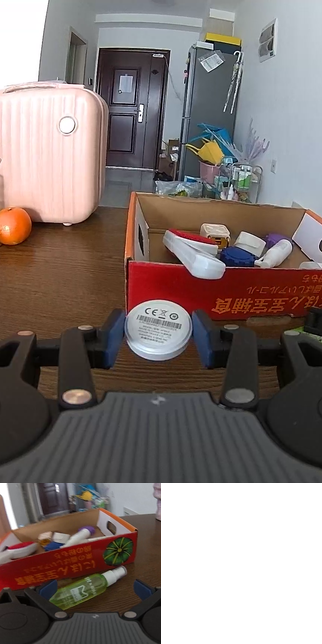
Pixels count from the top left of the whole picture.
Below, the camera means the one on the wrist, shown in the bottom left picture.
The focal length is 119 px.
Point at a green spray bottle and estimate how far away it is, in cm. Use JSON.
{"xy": [84, 589], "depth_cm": 15.6}
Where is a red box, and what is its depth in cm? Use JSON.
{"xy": [63, 569], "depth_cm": 19.5}
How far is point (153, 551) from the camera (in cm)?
26.2
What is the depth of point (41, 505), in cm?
399.1
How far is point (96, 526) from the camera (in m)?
0.410
